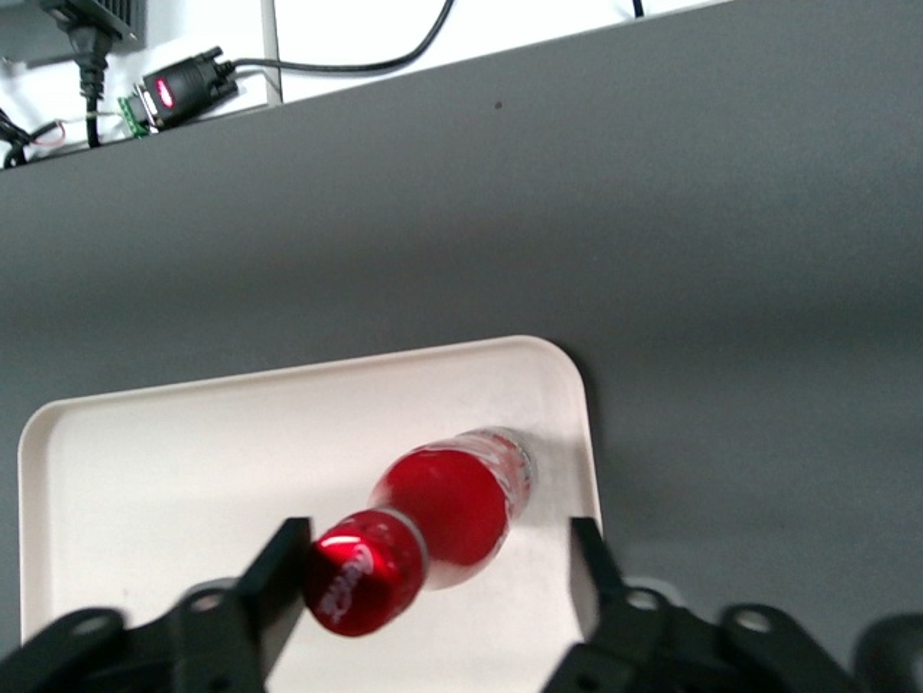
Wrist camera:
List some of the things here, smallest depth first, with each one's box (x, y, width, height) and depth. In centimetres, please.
1. red bottle: [304, 427, 230, 208], 16.9 cm
2. white plastic tray: [19, 336, 580, 357], 35.5 cm
3. black power adapter: [118, 46, 120, 91], 36.7 cm

